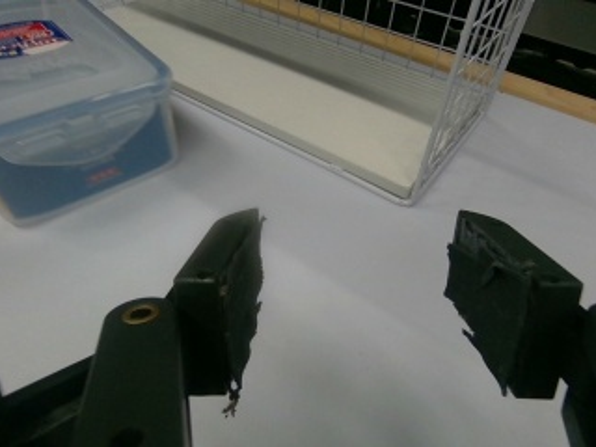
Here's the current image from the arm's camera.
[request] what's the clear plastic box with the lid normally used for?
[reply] It's normally used for storing food or other small items.
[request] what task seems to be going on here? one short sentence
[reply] It's hard to tell the exact task, but the gripper is open and empty over a white surface, maybe about to pick something up.
[request] How far is the spot at pixel (537, 162) from where the picture was taken? A rough figure will do. Say it as you would aloud.
[reply] thirty-one centimetres
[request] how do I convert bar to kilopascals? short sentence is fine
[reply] Multiply the value in bar by 100 to get kilopascals.
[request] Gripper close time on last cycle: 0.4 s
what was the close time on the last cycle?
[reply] 0.4 s
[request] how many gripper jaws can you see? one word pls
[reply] Two
